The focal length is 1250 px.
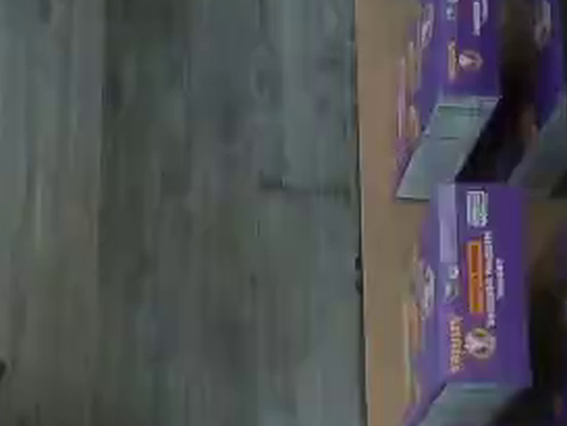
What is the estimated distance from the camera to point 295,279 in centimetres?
104.5

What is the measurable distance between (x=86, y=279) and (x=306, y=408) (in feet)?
0.70

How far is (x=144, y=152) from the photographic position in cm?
107.8

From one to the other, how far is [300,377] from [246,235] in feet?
0.42

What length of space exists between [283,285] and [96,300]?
156 millimetres

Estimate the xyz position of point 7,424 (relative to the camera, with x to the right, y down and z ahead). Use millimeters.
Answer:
(-224, 171, 1013)

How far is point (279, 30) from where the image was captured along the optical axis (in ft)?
3.65

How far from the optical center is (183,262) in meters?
1.05

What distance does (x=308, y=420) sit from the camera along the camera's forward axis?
101.2 centimetres

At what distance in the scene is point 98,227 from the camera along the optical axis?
3.474 ft

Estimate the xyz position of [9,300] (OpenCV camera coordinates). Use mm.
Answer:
(-228, 73, 1042)

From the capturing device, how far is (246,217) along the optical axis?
3.480ft

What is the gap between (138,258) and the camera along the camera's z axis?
1051mm

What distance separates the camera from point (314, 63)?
1101 millimetres

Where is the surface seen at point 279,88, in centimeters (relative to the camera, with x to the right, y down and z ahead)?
(-0.4, -10.9, 109.5)
